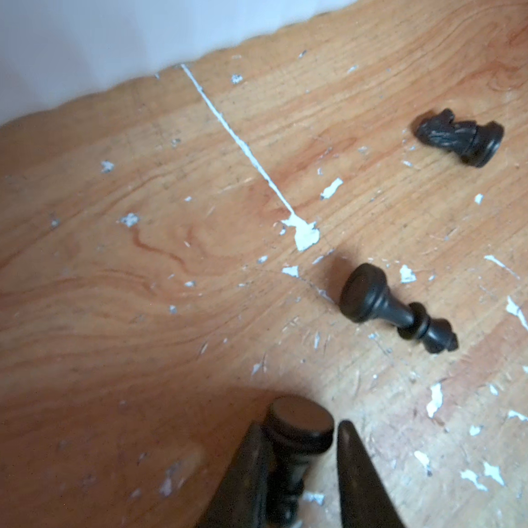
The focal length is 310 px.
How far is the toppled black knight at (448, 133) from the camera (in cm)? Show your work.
Physical size ≈ 3.5 cm
Edges: (413, 124), (498, 148)
Size in the image = sqrt((498 - 413)^2 + (148 - 124)^2) = 88 px
Depth = focal length * physical size / size in the image = 310 * 3.5 / 88 = 12.3 cm
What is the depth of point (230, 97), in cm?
11.3
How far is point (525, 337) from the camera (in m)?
0.128
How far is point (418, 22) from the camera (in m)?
0.142
